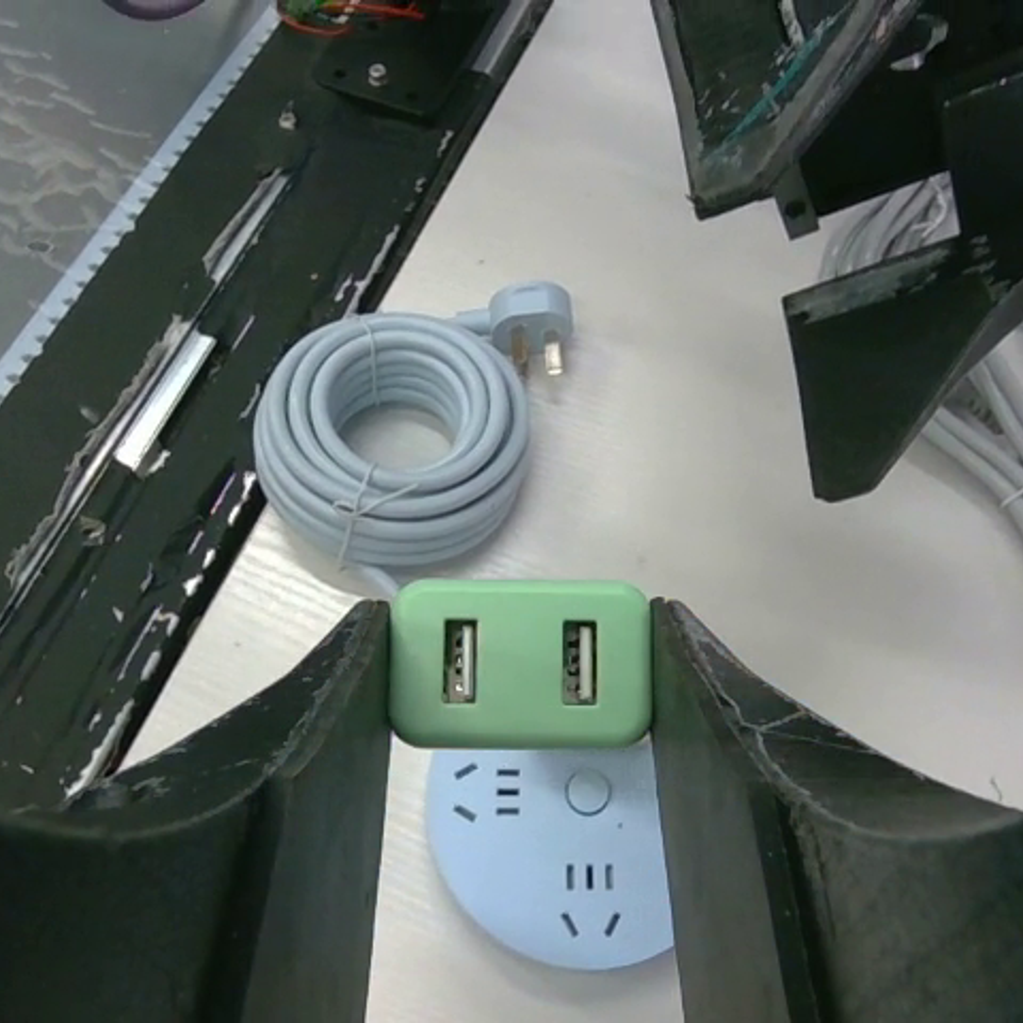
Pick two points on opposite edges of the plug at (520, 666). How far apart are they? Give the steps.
Physical span ≈ 2.4 cm
Endpoints: (520, 582), (520, 747)
Apparent span = 747 - 582 = 165 px
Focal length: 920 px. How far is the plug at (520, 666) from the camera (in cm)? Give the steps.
Distance = focal length × physical span / apparent span = 920 × 2.4 / 165 = 13.4 cm
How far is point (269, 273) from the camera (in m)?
0.424
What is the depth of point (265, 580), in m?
0.362
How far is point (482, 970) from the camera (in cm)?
30.9
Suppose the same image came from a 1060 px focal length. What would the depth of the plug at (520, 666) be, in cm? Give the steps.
Distance = focal length × physical span / apparent span = 1060 × 2.4 / 165 = 15.4 cm
